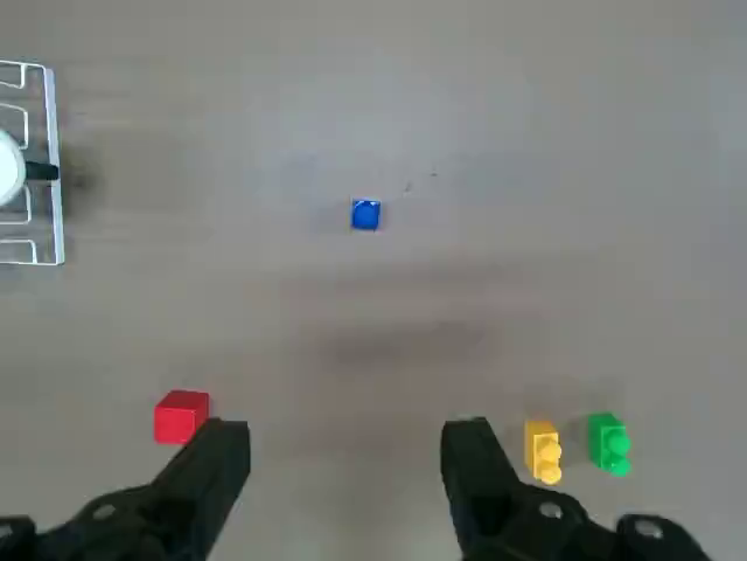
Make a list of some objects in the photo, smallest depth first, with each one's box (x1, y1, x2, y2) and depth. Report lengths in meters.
white round object: [0, 130, 26, 206], 0.424 m
blue cube: [351, 199, 382, 230], 0.509 m
red cube: [154, 390, 210, 444], 0.537 m
white wire rack: [0, 60, 64, 265], 0.543 m
yellow toy brick: [525, 420, 561, 485], 0.554 m
green toy brick: [588, 411, 630, 477], 0.559 m

